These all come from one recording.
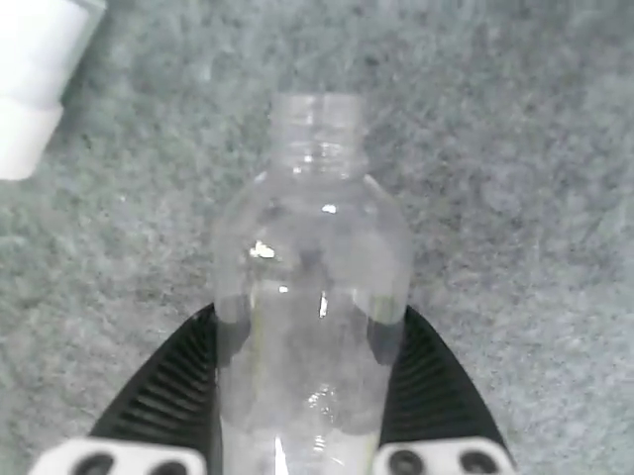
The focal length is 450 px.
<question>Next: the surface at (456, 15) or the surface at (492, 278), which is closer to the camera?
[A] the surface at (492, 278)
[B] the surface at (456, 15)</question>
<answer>B</answer>
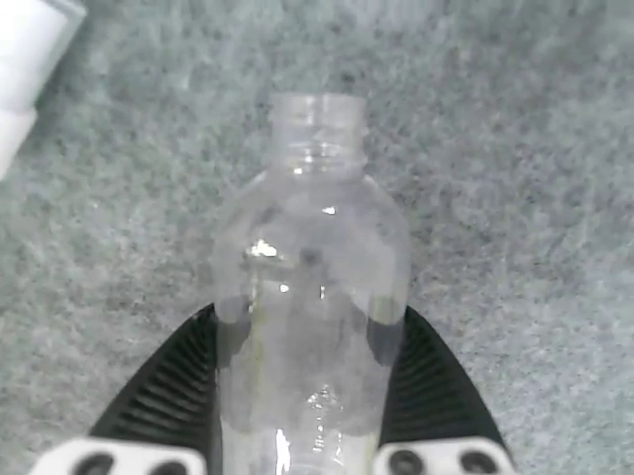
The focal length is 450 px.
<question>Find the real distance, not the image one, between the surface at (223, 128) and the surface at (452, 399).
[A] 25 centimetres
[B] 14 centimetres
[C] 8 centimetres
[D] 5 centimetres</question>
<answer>C</answer>
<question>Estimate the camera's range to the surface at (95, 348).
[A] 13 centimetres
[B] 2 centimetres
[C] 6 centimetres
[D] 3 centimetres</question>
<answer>A</answer>
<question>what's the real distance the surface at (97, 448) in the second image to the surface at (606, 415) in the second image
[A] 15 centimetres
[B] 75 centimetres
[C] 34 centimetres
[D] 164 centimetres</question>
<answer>A</answer>
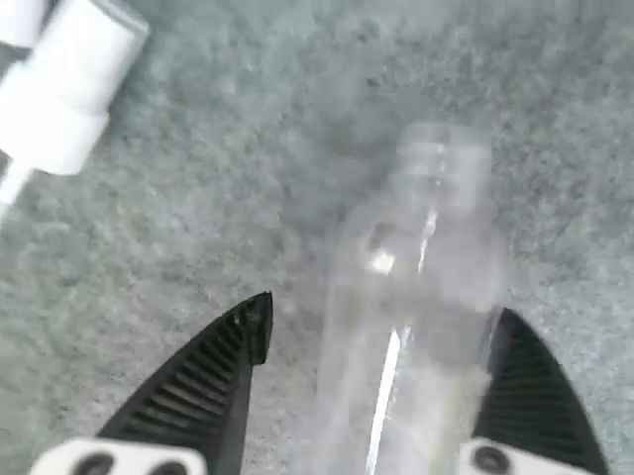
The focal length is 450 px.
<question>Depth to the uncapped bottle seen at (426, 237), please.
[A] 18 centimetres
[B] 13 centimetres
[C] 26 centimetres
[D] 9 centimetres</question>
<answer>B</answer>
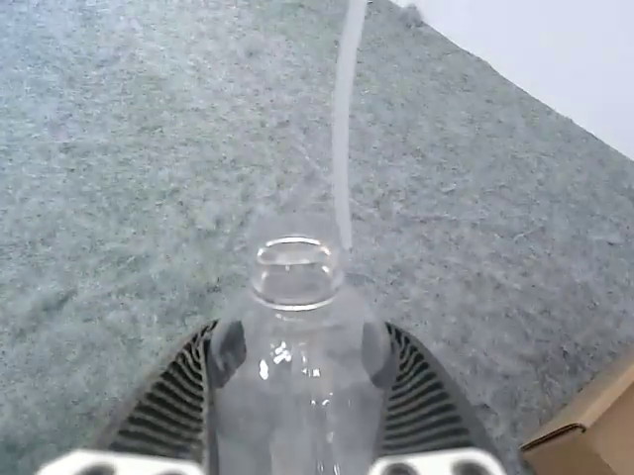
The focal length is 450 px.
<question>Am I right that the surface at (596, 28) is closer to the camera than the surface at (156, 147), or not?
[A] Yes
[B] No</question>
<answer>B</answer>
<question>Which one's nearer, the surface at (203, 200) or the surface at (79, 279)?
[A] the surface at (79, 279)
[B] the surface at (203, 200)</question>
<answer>A</answer>
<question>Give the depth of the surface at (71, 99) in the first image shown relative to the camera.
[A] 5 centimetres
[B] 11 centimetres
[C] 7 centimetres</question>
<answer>B</answer>
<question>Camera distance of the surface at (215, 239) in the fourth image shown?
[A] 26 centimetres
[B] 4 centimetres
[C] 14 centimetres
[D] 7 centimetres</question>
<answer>A</answer>
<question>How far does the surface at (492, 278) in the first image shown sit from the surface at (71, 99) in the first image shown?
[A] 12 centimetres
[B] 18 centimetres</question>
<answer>A</answer>
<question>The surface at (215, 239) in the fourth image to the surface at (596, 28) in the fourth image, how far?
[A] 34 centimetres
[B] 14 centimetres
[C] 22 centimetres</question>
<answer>A</answer>
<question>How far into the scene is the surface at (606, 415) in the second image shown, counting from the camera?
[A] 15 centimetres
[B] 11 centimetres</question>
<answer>A</answer>
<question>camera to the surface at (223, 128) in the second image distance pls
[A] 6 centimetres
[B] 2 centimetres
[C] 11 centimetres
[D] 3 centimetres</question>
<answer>C</answer>
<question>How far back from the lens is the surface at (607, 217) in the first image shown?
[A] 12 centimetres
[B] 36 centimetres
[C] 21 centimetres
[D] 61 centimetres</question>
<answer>A</answer>
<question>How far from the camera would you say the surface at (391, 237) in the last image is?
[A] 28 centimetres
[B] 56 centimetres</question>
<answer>A</answer>
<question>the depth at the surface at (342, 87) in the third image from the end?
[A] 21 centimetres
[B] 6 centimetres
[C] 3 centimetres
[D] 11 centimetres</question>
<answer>D</answer>
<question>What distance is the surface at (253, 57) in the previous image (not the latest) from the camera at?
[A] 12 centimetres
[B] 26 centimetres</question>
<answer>A</answer>
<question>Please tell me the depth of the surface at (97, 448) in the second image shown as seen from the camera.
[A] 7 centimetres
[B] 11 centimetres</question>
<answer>A</answer>
